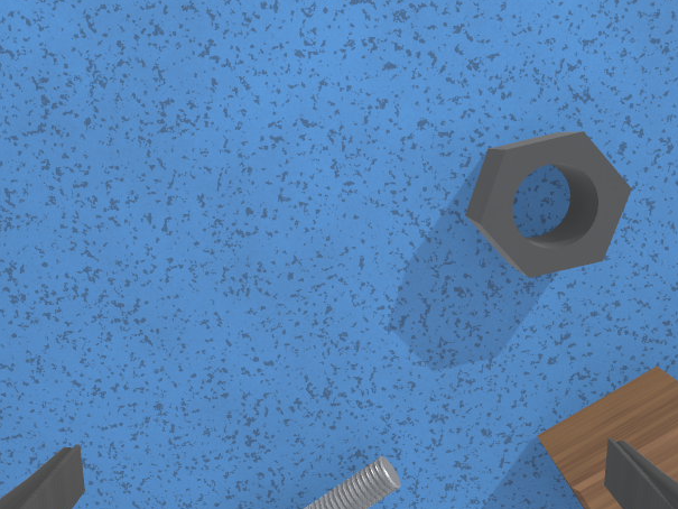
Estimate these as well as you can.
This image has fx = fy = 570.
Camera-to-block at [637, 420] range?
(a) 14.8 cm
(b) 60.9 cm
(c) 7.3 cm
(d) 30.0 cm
(a)
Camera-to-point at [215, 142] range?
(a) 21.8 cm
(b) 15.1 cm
(b)
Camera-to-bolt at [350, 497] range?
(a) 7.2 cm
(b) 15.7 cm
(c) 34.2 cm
(b)
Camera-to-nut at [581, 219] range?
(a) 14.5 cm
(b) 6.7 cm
(a)
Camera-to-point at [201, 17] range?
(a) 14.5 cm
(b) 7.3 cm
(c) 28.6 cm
(a)
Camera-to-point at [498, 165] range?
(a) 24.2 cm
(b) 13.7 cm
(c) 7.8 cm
(b)
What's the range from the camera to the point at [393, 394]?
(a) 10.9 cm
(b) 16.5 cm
(b)
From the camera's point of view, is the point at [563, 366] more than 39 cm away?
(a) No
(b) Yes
(a)
